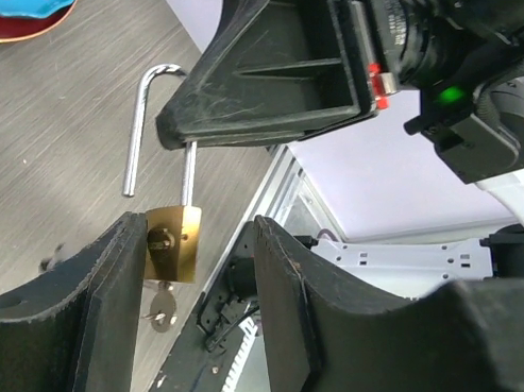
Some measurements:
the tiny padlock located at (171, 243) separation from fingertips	1.3 cm
